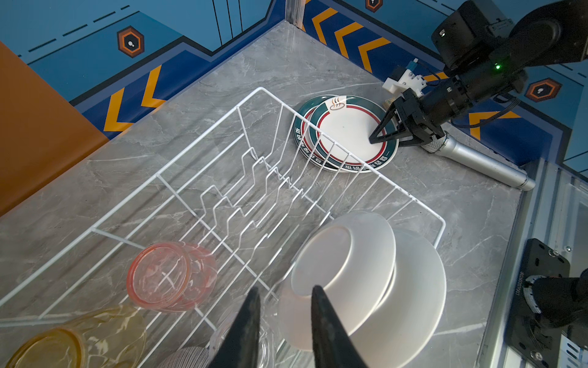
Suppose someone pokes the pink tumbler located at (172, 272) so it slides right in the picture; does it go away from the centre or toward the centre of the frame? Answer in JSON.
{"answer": "toward the centre"}
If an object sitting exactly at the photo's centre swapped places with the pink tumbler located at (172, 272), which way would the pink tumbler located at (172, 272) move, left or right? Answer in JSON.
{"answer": "right"}
